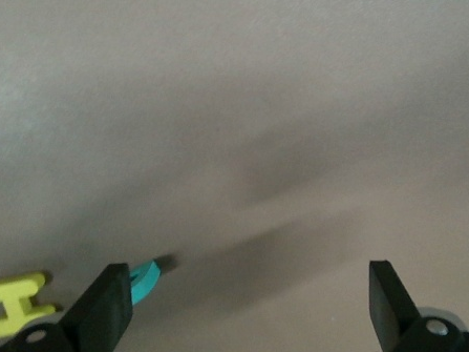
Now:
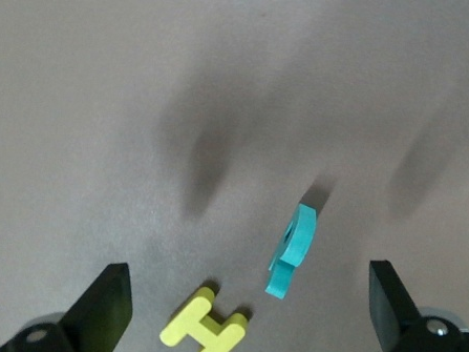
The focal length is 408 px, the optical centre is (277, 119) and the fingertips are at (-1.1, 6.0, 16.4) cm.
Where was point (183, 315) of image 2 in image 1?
[8, 287]
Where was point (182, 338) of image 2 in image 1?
out of view
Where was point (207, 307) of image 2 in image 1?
[32, 290]
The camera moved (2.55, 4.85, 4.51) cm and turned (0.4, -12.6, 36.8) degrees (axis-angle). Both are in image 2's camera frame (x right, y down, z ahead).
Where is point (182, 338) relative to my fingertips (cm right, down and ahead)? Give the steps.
Match in image 1: out of view, so can't triangulate
Estimated depth ≈ 19.6 cm
Right of the camera ≈ -4.6 cm
Down from the camera ≈ 10.7 cm
From the fingertips = (right, down, depth) - fingertips = (-4.6, 10.7, 19.6) - (-1.1, 6.0, 16.4) = (-3.5, 4.7, 3.2) cm
Would closing now pinch that exact spot? no
